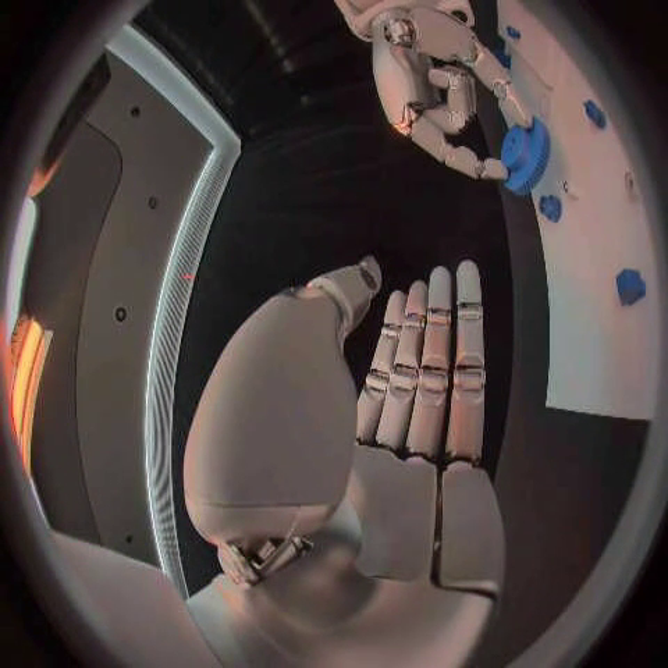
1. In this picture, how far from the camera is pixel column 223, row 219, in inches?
40.6 in
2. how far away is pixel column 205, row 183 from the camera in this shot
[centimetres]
102.8 cm
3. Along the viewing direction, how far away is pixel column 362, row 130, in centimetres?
70.3 cm
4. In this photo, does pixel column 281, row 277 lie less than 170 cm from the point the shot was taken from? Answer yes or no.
Yes
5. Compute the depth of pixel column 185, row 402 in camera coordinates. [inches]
33.7 in
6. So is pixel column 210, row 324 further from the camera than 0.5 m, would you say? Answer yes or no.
Yes
